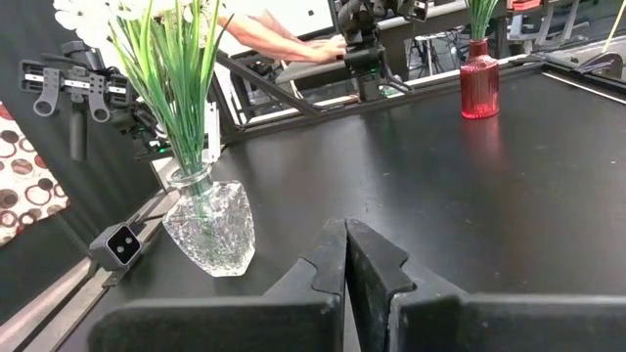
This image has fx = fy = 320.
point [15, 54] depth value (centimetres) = 168.7
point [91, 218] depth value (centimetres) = 218.3
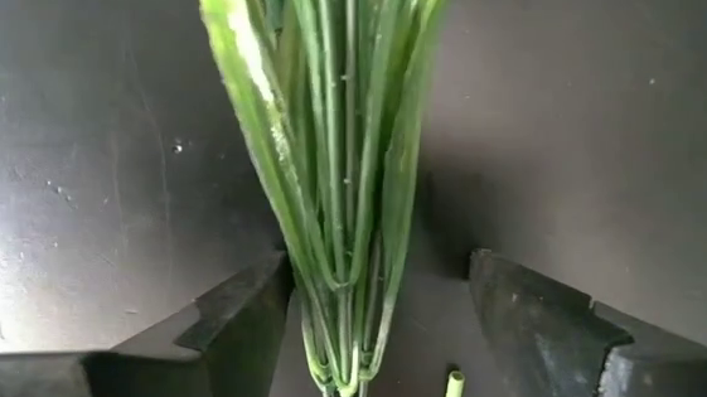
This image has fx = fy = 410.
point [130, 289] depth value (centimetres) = 10.4
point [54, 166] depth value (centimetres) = 9.3
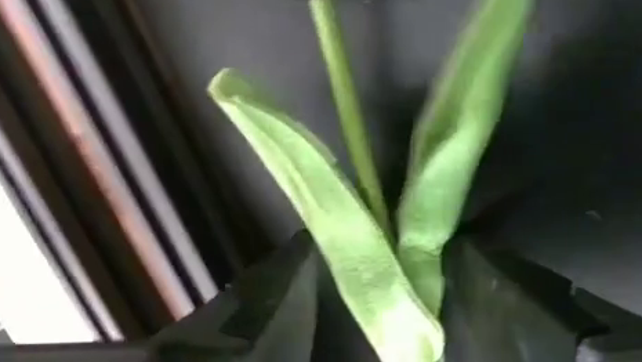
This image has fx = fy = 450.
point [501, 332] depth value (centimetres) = 8.1
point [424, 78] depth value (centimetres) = 9.0
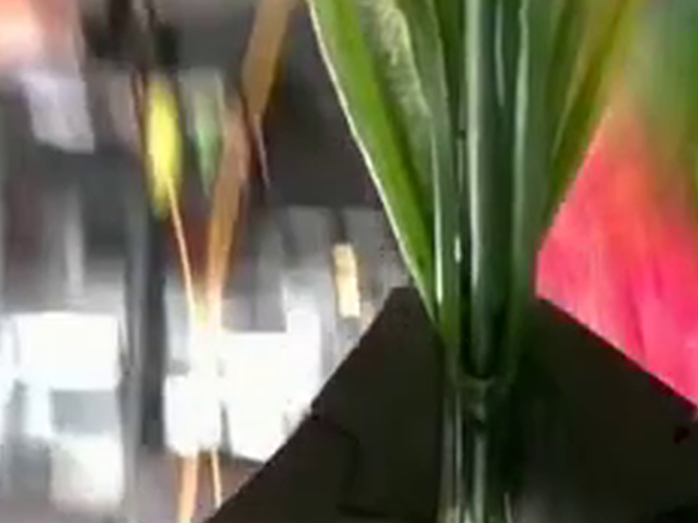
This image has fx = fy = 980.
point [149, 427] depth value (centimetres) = 257.9
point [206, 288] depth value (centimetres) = 246.4
